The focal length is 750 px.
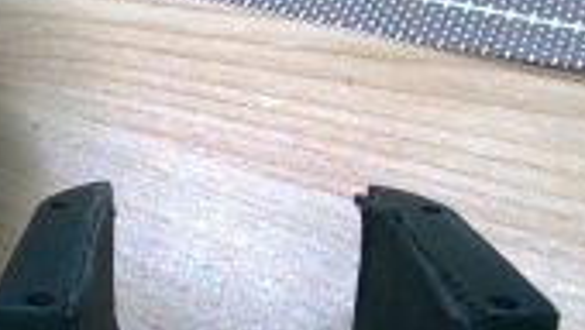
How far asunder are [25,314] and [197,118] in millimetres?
77

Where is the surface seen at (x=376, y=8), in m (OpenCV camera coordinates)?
(0.016, -0.031, 0.156)

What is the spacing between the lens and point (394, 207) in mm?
94

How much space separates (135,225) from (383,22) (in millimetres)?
64

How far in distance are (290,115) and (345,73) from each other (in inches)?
0.55

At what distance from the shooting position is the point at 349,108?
142 mm

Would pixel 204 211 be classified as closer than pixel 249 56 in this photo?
Yes

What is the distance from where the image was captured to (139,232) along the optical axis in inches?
4.98

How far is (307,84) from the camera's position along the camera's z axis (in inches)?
5.71

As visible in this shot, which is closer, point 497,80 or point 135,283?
point 135,283

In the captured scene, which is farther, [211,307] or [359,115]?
[359,115]

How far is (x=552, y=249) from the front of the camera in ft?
0.407

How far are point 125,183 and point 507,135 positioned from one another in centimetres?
6.7

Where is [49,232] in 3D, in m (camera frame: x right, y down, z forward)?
(-0.028, 0.008, 0.083)

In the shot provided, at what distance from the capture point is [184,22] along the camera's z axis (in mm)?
156

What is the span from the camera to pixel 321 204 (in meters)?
0.130

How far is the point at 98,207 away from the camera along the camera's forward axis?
0.091 meters

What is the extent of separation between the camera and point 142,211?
12.9cm

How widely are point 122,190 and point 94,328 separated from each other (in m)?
0.055

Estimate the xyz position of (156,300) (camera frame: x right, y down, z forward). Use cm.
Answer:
(-2.2, 2.2, 11.9)
